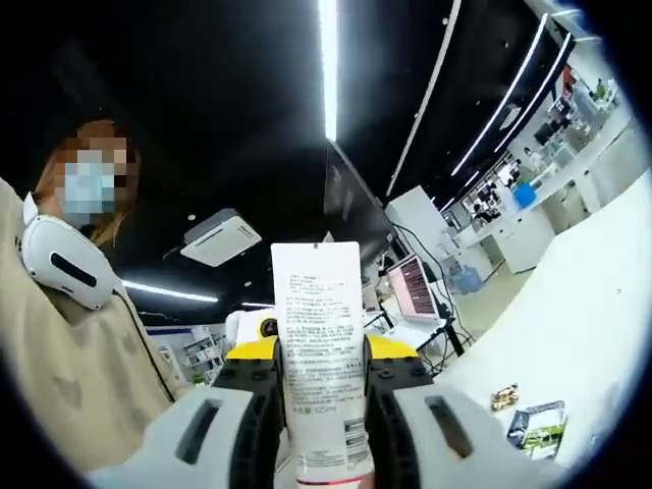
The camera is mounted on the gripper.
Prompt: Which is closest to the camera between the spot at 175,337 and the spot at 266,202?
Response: the spot at 266,202

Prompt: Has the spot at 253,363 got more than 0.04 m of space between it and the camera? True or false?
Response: true

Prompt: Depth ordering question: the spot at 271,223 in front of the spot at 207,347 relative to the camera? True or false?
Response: true

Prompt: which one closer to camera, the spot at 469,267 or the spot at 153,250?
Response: the spot at 153,250

